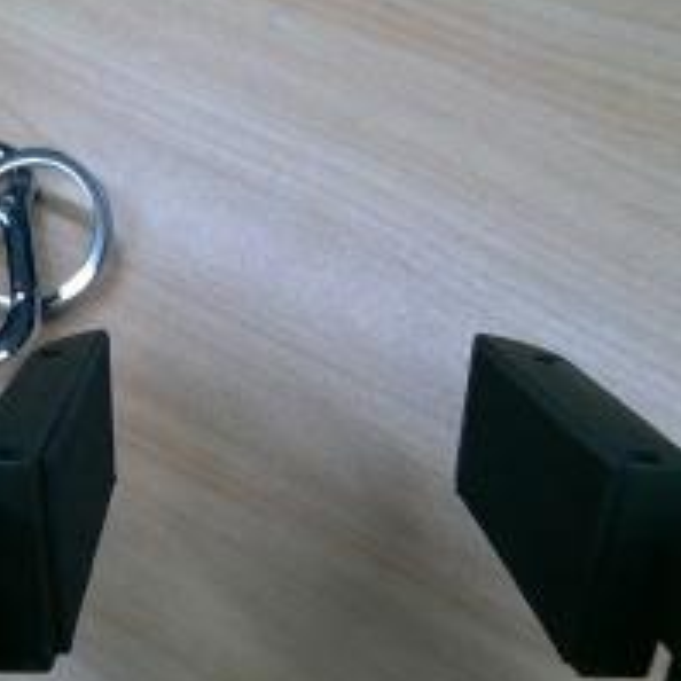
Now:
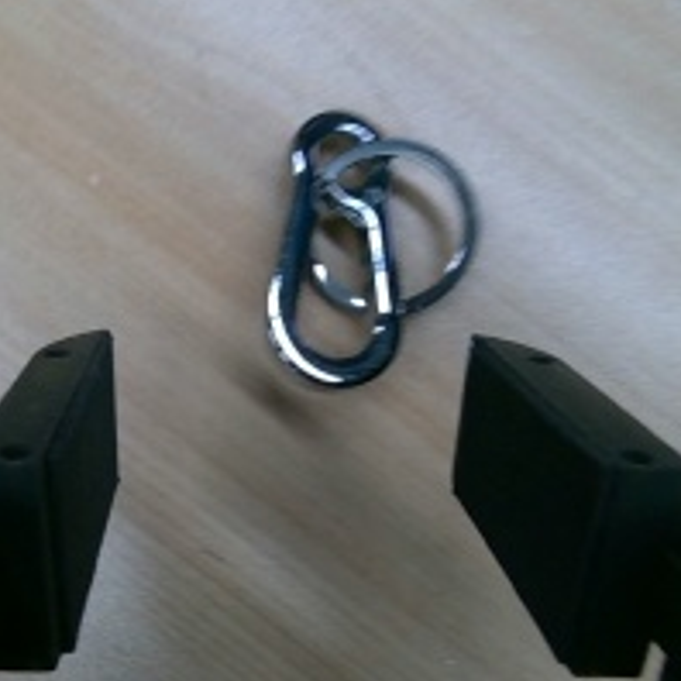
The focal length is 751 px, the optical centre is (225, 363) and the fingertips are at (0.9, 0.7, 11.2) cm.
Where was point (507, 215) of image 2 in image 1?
[155, 208]
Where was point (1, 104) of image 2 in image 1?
out of view
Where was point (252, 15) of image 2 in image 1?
out of view
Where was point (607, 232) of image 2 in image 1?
[251, 209]
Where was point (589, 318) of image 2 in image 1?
[245, 287]
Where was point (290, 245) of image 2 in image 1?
out of view
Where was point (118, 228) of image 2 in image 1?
out of view
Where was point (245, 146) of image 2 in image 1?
out of view
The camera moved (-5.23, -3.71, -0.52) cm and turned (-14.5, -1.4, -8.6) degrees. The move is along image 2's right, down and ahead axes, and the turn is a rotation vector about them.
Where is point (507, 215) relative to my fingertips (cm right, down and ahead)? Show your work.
Same point in image 1: (155, 208)
Lens distortion: small
With the camera's turn undone = (155, 208) rotated by (14.5, 1.4, 8.6) degrees = (209, -13)
Disparity in x = 209 - 507 = -298 px
Pixels from centre = 209 - 225 = -16 px
Depth = (focal length * move right - pixels from centre * move ahead) / disparity = (751 * (-5.23) - (-16) * (-0.52)) / (-298) = (-3927.73 - 8.32) / (-298) = -3936.05 / (-298) = 13.2 cm
Right of the camera = (x - centre x) * depth / focal length = (507 - 225) * 13.2 / 751 = 5.0 cm
Down from the camera = (y - centre y) * depth / focal length = (215 - 363) * 13.2 / 751 = -2.6 cm
Offset = (right, down, depth) - fingertips = (5.0, -2.6, 13.2) - (0.9, 0.7, 11.2) = (4.1, -3.3, 2.0) cm
If I closed now, would that point be between the fingertips? no
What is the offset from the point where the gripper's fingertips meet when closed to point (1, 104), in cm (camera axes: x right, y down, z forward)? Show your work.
Same point in image 1: out of view, so can't triangulate
Depth ≈ 13.7 cm
Right of the camera = (x - centre x) * depth / focal length = (1 - 225) * 13.7 / 751 = -4.1 cm
Down from the camera = (y - centre y) * depth / focal length = (104 - 363) * 13.7 / 751 = -4.7 cm
Offset = (right, down, depth) - fingertips = (-4.1, -4.7, 13.7) - (0.9, 0.7, 11.2) = (-5.0, -5.4, 2.5) cm
If I closed now, would that point be between the fingertips? no
